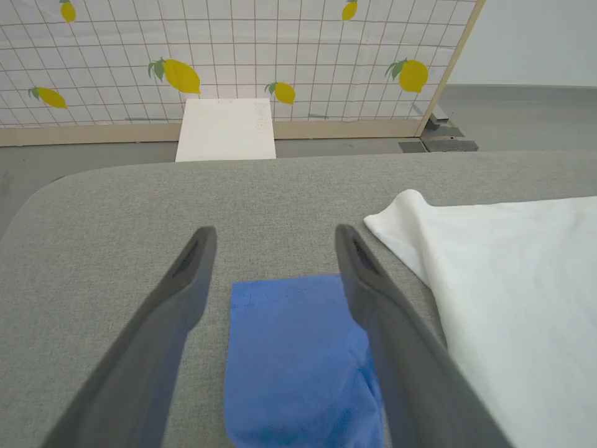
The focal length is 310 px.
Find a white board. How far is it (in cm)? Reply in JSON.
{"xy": [227, 126], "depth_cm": 73.2}
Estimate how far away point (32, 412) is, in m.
0.203
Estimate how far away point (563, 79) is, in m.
1.009
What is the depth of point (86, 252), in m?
0.278
